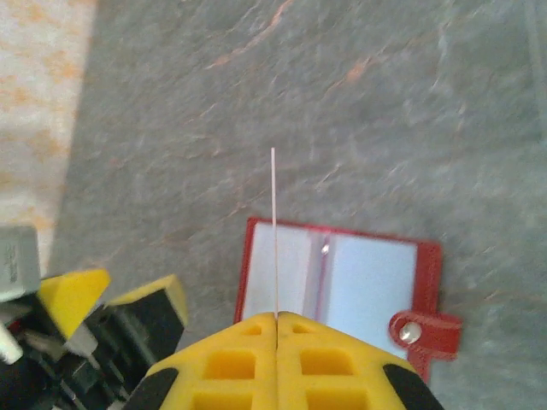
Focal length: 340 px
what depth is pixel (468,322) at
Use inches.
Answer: 7.5 in
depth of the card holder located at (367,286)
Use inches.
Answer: 8.9 in
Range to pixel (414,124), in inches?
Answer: 8.8 in
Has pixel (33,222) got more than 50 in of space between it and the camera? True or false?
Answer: false
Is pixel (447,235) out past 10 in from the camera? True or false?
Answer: false
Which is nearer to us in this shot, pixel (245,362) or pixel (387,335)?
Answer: pixel (245,362)
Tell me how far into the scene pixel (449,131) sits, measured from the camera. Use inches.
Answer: 8.2 in
